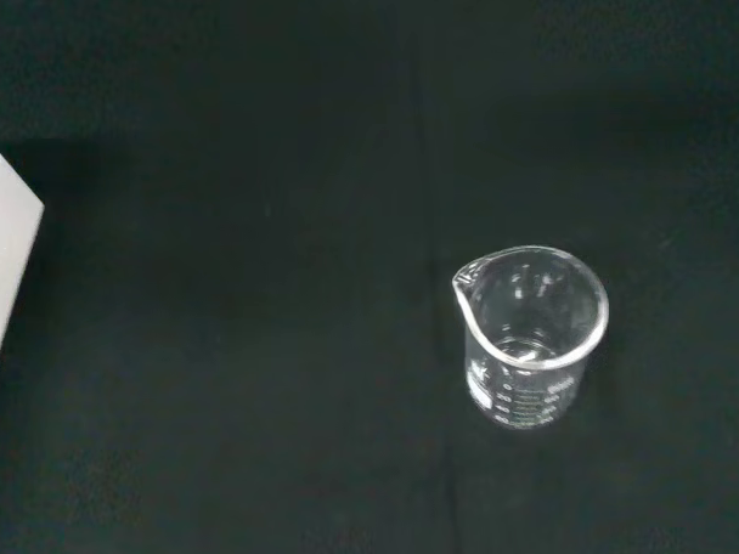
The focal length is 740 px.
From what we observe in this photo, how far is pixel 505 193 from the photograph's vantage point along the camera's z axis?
0.406m

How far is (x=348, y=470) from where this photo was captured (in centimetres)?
33.5

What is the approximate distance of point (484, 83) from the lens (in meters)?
0.449

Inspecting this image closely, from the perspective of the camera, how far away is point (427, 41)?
473mm

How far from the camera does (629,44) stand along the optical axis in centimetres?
45.4

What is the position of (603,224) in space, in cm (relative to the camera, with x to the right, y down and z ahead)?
(12.3, -2.8, 38.9)

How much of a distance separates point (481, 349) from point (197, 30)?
1.067 feet

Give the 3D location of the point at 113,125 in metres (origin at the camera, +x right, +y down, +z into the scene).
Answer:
(-0.157, -0.093, 0.461)

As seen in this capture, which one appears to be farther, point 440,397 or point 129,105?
point 129,105

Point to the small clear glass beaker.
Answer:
(530, 338)

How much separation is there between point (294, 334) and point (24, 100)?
25.3 centimetres

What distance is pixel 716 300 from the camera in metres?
0.361

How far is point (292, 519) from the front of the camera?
327mm

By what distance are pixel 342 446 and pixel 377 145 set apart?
18.1 centimetres

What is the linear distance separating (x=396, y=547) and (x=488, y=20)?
1.080 feet

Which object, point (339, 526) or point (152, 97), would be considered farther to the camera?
point (152, 97)

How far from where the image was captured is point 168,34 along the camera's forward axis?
0.500 m

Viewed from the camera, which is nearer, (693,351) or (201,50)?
(693,351)
